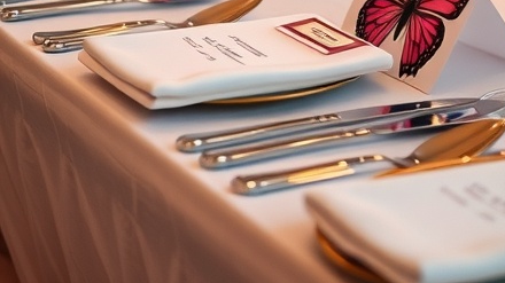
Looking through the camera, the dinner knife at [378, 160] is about 1.21 m away.
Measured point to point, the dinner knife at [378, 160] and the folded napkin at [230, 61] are 0.14 m apart.
